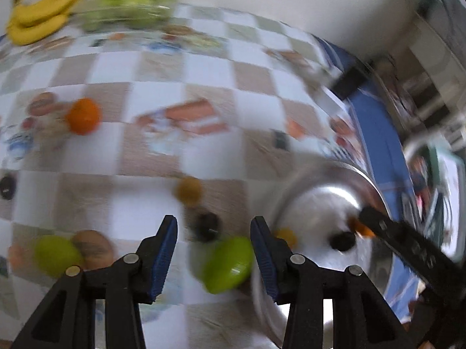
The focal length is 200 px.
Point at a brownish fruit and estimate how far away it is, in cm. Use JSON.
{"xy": [189, 191], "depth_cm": 17.5}
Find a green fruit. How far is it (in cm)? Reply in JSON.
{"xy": [228, 265], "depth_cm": 14.7}
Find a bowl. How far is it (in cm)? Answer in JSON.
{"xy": [317, 199], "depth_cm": 21.8}
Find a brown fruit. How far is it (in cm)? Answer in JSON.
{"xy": [95, 247], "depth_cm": 15.7}
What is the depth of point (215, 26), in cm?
30.3
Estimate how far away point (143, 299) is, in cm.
6.2
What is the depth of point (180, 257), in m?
0.17
